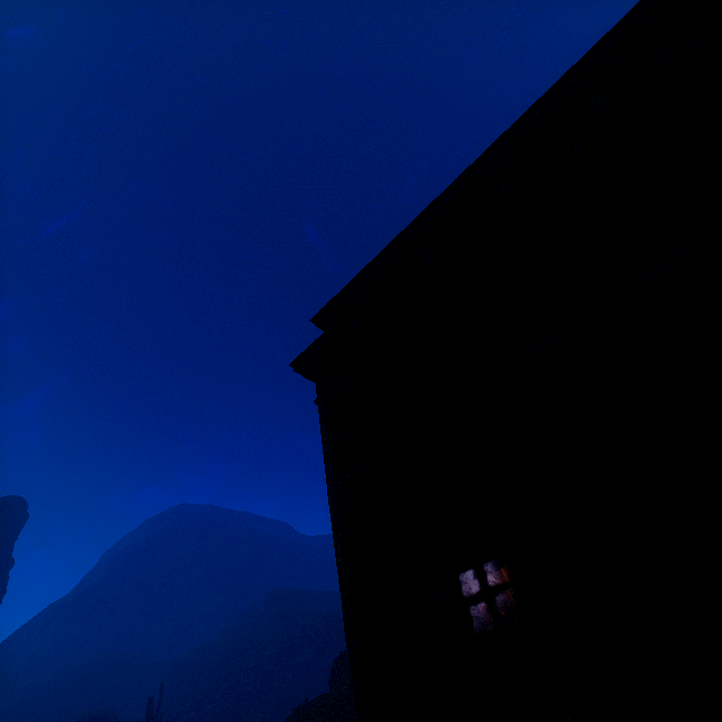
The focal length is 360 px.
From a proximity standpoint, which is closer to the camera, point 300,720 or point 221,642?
point 300,720

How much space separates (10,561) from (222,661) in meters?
36.5

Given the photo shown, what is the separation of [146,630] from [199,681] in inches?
1418

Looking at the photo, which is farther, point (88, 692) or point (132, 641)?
point (132, 641)

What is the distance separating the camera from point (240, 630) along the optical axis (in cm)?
6266

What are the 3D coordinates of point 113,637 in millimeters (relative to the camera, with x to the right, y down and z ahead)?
(-50631, 56628, 73812)

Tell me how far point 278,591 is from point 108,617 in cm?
4449

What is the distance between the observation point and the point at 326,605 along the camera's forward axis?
220 feet

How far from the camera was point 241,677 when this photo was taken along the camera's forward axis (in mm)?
48656

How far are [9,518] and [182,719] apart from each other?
40.8 metres

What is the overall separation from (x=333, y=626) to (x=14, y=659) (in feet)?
213

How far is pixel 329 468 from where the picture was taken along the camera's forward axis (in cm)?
619

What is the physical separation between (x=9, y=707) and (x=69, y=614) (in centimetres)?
2612

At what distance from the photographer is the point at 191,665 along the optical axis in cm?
5428

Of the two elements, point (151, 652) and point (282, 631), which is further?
point (151, 652)

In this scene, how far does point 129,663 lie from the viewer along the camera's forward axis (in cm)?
5984

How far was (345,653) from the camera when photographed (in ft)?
83.6

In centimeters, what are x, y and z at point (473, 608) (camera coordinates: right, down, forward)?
(209, 462, 673)

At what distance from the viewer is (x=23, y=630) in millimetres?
76812

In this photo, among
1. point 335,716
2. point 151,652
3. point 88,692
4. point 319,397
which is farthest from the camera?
point 151,652

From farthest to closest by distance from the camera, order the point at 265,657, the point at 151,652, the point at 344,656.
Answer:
the point at 151,652
the point at 265,657
the point at 344,656

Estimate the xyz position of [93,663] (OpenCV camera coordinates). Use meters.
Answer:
(-43.79, 49.50, 59.00)

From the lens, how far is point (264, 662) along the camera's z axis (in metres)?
49.7
